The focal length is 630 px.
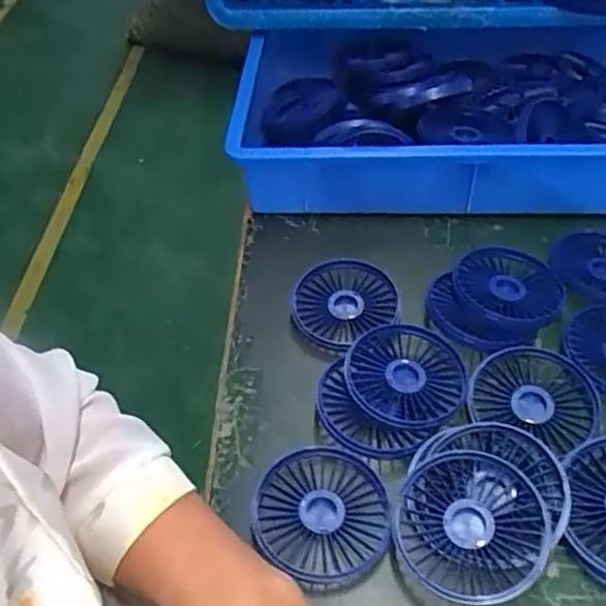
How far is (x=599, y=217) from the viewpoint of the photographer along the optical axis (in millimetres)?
573

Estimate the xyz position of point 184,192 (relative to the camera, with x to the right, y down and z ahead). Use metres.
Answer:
(-0.322, -0.299, 1.711)

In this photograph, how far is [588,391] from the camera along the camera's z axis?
0.45m

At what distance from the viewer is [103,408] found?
379 millimetres

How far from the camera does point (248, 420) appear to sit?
46.0 centimetres

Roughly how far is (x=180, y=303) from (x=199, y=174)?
1.503 feet

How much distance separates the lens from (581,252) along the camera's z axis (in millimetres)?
544

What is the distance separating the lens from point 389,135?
0.54 metres

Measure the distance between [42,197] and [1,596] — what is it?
65.02 inches

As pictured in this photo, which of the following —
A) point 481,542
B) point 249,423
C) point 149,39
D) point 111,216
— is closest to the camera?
point 481,542

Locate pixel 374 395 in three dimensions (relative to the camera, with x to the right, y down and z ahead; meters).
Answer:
(0.052, 0.066, 0.452)

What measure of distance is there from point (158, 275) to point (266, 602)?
1274mm

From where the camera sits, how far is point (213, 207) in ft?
5.25

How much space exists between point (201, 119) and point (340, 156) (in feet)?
4.55

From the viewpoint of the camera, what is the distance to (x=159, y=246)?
1607mm

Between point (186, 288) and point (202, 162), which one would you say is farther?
point (202, 162)

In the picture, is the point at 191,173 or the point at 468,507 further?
the point at 191,173

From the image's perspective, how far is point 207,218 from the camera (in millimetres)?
1581

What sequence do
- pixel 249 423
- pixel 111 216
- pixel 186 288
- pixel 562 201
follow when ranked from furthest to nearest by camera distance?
pixel 111 216 > pixel 186 288 > pixel 562 201 > pixel 249 423

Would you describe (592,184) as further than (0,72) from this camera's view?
No

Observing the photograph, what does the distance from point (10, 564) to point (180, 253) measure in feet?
4.49

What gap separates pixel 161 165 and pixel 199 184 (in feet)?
0.60

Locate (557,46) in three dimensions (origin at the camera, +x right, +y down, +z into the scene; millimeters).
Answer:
(278, -280, 686)
